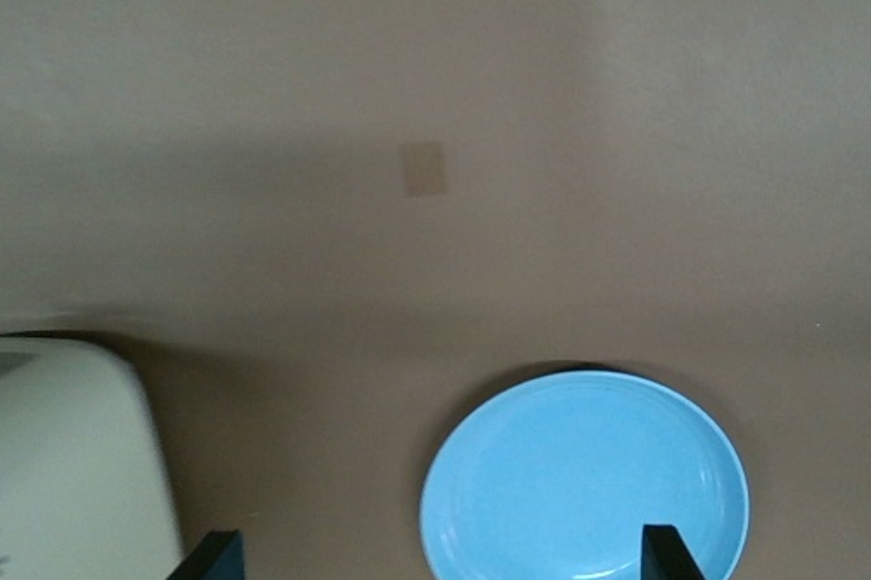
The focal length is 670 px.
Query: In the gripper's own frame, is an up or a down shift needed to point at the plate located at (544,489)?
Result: down
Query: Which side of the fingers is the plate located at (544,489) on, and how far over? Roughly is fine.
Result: 4 cm to the right
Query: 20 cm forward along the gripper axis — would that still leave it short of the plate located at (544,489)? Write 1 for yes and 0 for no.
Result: 1
